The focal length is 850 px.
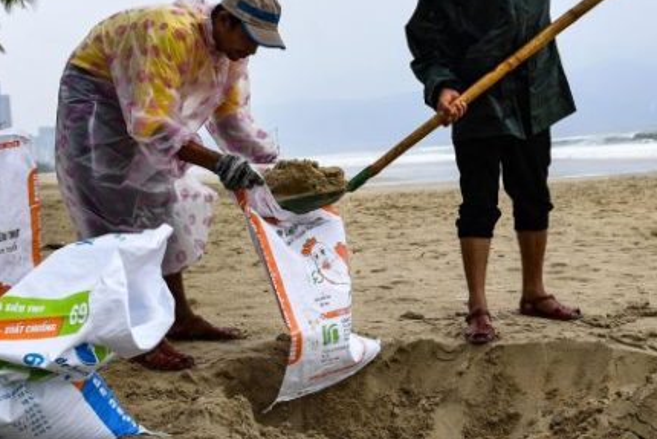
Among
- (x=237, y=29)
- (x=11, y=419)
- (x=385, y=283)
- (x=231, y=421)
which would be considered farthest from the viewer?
(x=385, y=283)

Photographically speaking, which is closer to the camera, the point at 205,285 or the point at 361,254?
the point at 205,285

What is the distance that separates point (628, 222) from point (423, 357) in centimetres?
389

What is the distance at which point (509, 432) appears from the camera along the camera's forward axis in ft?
8.30

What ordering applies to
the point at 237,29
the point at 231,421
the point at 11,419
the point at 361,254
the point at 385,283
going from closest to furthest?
the point at 11,419, the point at 231,421, the point at 237,29, the point at 385,283, the point at 361,254

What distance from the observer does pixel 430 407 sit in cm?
269

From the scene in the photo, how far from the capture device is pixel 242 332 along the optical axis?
3278 millimetres

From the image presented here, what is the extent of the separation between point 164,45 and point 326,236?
0.79 meters

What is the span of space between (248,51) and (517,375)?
4.44 ft

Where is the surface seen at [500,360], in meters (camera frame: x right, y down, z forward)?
(0.56, 0.45, 2.76)

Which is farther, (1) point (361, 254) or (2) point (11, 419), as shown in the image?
(1) point (361, 254)

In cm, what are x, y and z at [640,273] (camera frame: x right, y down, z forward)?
(153, 26, 412)

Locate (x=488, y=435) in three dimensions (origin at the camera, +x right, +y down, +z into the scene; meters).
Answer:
(0.47, 0.64, 2.55)

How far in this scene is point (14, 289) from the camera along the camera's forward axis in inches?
77.8

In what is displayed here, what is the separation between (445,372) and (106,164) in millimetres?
1328

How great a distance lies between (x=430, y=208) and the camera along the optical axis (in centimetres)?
880

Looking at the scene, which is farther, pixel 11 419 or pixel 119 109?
pixel 119 109

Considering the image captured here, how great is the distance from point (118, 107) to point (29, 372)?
125cm

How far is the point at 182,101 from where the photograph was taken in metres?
2.83

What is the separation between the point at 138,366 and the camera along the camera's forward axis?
2851 mm

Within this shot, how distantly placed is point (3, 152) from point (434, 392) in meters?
1.49

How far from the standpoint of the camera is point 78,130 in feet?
9.61

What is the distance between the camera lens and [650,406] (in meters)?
2.26
